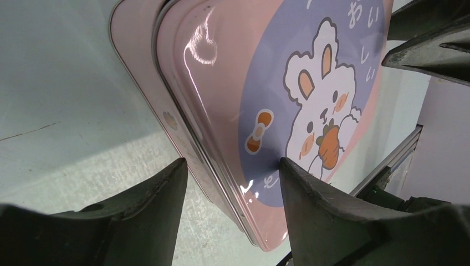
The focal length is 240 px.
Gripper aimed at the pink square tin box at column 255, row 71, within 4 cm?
no
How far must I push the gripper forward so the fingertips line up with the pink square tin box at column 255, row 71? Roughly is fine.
around 1 cm
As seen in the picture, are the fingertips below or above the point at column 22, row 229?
above
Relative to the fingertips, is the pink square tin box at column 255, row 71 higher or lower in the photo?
higher
